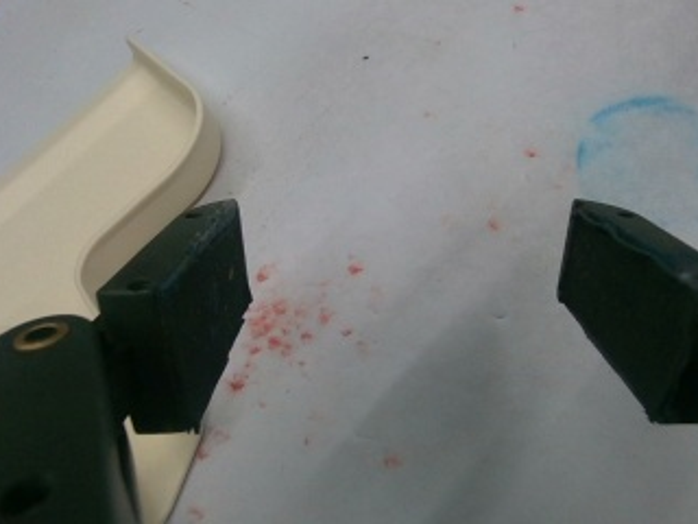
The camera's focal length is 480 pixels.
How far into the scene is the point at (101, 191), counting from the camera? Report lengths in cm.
Approximately 20.6 cm.
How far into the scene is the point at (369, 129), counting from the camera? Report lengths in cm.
The camera is 17.7 cm from the point at (369, 129).
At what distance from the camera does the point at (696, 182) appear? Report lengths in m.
Around 0.131 m.
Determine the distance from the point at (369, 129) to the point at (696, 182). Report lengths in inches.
About 4.2 in apart.
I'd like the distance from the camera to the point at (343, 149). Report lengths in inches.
The camera is 6.9 in from the point at (343, 149).
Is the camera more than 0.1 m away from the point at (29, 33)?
yes
